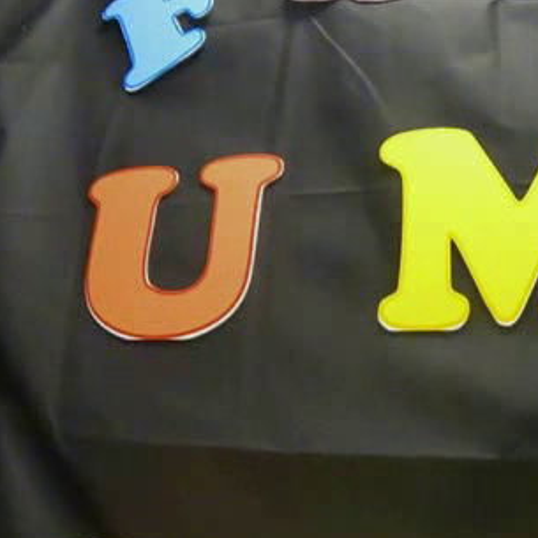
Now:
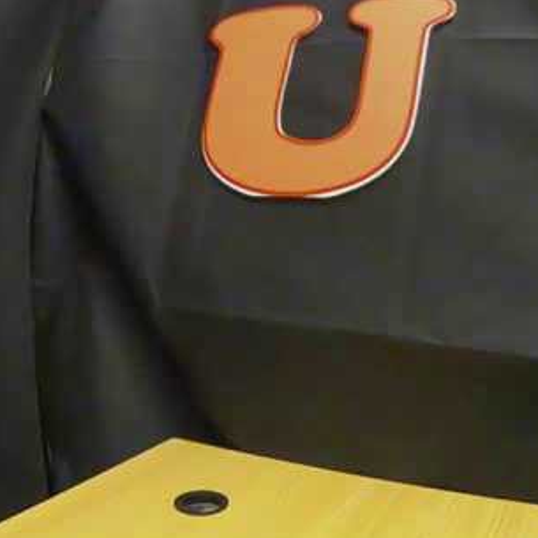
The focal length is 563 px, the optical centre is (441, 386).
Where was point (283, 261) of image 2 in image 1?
[155, 390]
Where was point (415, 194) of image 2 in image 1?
[255, 331]
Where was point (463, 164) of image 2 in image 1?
[288, 305]
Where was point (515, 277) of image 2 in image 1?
[335, 393]
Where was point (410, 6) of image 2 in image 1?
[248, 166]
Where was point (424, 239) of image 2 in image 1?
[262, 367]
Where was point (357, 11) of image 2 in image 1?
[206, 172]
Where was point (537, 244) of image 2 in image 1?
[352, 364]
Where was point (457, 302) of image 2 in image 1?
[293, 416]
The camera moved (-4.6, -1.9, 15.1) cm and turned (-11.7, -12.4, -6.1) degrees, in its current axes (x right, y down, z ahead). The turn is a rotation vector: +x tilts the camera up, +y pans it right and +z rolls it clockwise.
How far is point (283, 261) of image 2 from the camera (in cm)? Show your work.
In image 1: (155, 390)
Lens distortion: too large to triangulate
Estimated depth ≈ 57.7 cm
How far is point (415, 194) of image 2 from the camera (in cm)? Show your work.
In image 1: (255, 331)
Lens distortion: too large to triangulate
Estimated depth ≈ 53.7 cm
